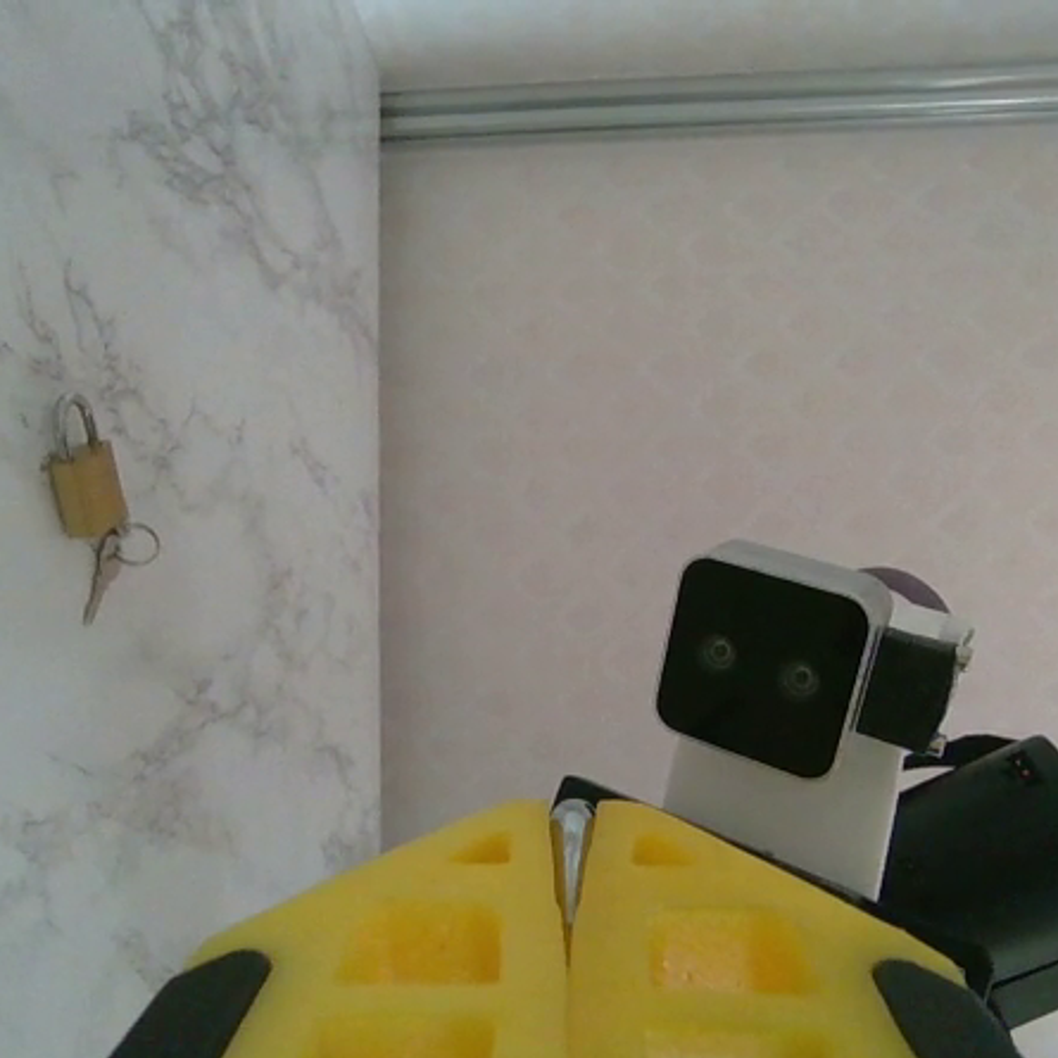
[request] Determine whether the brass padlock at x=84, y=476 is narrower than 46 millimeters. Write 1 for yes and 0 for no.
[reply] 1
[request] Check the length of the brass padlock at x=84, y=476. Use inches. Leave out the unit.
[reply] 1.7
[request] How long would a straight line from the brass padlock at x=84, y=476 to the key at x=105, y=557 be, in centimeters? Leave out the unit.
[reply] 3.6
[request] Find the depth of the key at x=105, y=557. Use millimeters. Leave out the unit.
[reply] 306
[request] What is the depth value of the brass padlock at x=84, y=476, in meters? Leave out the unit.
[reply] 0.281
